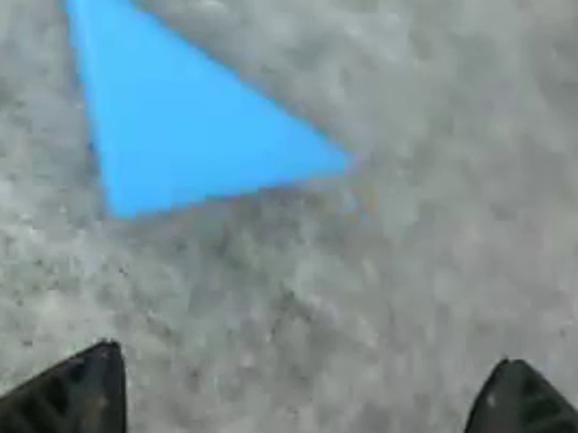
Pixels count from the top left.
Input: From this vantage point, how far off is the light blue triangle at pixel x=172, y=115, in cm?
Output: 12.8
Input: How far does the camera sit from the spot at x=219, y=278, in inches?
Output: 5.8
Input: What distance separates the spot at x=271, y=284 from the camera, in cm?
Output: 15.0
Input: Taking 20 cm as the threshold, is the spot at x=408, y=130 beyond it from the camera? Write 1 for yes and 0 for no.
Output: 0
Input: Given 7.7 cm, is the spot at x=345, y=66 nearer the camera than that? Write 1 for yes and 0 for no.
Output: 0
